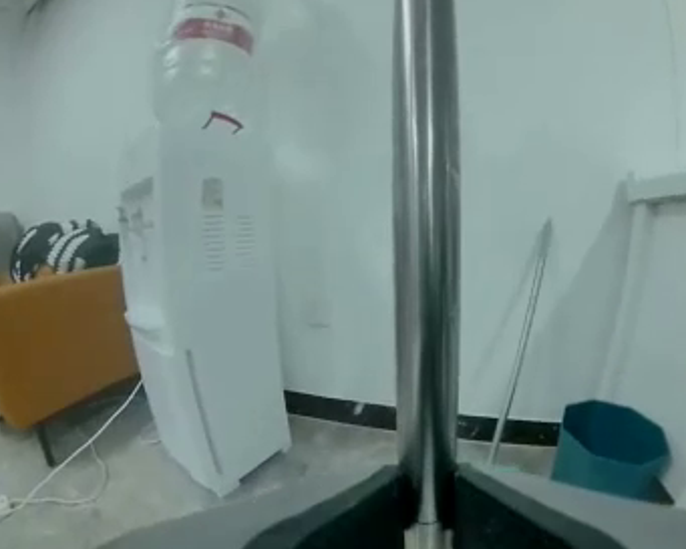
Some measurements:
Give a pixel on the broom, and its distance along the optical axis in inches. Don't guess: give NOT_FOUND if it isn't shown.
(421, 179), 3.2 inches

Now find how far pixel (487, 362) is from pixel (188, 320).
29.5 inches

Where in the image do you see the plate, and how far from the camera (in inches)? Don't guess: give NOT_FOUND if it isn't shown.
NOT_FOUND

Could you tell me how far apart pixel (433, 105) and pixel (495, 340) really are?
31.5 inches

